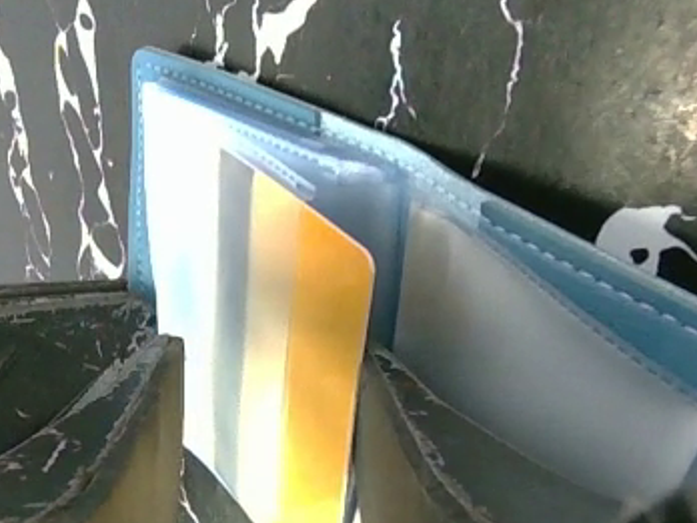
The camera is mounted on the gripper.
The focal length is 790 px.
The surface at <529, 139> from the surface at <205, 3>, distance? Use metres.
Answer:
0.082 metres or so.
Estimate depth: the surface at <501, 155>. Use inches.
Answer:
Around 4.9 inches.
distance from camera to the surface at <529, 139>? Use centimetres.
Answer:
About 12.0 centimetres.
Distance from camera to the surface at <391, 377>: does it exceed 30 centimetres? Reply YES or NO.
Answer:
NO
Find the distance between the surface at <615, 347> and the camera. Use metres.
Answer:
Roughly 0.108 metres.
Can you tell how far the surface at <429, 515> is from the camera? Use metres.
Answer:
Estimated at 0.075 metres.
